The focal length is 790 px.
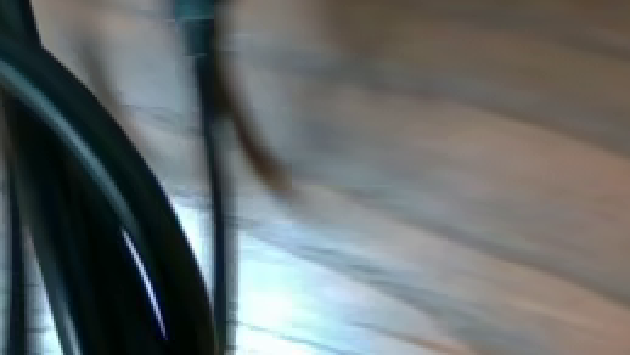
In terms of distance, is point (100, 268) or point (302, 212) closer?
point (100, 268)

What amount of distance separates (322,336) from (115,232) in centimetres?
8.7

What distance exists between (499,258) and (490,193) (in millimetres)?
13

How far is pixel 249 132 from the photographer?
0.15 m

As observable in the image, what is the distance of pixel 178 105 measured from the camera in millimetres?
153

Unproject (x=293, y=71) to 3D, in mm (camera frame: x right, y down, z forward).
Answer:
(-5, -20, 149)

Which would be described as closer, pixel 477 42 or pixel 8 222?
pixel 477 42

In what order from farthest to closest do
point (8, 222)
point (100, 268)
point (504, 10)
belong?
point (8, 222), point (504, 10), point (100, 268)

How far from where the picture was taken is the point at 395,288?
0.16 meters

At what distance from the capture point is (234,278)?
16.3 cm

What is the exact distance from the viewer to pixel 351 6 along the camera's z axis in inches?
5.70

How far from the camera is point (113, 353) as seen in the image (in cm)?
8.1

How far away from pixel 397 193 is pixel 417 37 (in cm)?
2.9

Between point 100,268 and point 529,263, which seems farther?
point 529,263

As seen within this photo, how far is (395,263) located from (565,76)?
0.04m

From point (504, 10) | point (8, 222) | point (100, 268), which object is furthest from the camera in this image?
point (8, 222)

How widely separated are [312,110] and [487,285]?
0.05m

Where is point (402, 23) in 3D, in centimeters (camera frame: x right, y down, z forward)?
(1.5, -2.7, 14.5)

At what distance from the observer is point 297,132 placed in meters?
0.15

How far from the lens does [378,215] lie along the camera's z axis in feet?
0.51

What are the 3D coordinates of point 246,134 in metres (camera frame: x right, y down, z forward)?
(-0.013, -0.008, 0.154)

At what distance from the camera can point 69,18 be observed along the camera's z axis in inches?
5.90

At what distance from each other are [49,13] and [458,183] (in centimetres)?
8.4
